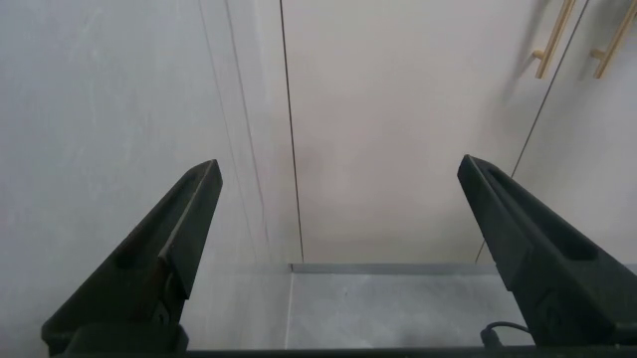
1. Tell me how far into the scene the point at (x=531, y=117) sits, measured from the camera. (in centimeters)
~55.3 cm
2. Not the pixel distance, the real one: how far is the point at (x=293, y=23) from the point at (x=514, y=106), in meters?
~0.386 m
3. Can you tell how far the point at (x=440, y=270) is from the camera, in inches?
~34.1 in
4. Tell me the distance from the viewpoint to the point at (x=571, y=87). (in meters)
~0.517 m
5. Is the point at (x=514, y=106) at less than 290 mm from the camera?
no
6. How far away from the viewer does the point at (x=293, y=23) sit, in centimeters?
~44.1 cm
